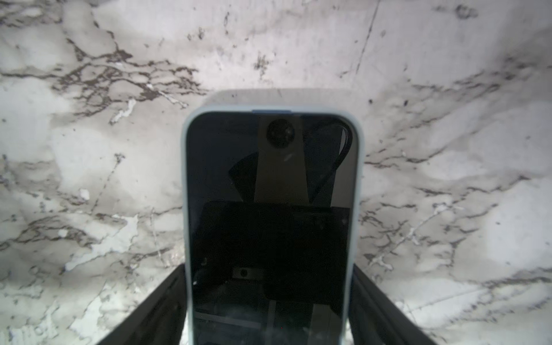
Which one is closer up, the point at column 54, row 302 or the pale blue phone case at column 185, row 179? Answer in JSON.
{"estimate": "pale blue phone case at column 185, row 179"}
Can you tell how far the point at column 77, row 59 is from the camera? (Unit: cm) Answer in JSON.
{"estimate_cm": 8.5}
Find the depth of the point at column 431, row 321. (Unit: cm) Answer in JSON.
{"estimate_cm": 10.0}
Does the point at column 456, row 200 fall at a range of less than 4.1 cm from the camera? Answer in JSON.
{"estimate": false}
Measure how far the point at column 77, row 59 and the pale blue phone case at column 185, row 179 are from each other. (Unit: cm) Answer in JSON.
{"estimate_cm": 7.0}
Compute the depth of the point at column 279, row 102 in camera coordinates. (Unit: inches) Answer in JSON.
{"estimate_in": 3.4}
